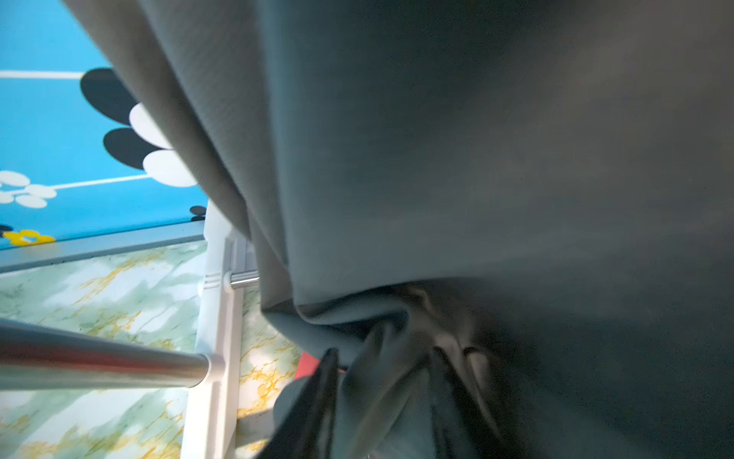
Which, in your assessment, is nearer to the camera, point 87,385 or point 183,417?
point 87,385

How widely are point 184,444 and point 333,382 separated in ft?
0.732

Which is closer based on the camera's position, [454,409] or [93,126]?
[454,409]

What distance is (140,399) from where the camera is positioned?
9.56 inches

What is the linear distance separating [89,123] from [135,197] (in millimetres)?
98

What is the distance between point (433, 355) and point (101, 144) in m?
0.349

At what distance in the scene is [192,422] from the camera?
211 mm

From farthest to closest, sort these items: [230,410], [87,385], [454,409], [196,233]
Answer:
1. [196,233]
2. [230,410]
3. [87,385]
4. [454,409]

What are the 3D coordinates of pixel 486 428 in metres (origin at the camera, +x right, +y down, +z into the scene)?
(0.026, 0.049, 0.063)

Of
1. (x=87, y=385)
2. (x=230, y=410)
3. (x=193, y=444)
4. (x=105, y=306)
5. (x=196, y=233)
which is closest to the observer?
(x=87, y=385)

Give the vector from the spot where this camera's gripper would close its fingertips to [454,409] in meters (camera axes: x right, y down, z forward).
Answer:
(0.019, -0.003, -0.029)

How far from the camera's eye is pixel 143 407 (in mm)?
240

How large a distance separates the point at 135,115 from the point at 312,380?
11.65 inches

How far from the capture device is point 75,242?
0.304 metres

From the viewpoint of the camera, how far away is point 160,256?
1.008 ft

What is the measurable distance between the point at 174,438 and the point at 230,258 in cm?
15.5

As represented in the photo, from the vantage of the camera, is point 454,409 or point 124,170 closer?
point 454,409

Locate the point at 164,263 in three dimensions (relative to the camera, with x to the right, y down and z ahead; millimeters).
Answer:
(-255, 53, 305)

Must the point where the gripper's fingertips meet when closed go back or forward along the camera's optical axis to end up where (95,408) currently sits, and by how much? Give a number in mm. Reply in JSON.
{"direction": "forward", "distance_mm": 141}

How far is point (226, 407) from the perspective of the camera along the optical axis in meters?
0.223

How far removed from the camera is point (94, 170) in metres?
0.268

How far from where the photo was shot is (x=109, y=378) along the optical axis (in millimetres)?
133

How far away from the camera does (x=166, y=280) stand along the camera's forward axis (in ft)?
0.970

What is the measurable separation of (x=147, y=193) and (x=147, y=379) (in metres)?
0.235

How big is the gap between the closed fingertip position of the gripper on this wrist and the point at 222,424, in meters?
0.213

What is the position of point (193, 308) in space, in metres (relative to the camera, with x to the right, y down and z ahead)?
(-0.207, 0.096, 0.286)

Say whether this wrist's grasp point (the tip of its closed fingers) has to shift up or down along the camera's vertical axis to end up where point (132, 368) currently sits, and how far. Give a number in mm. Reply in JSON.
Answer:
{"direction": "down", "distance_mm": 30}
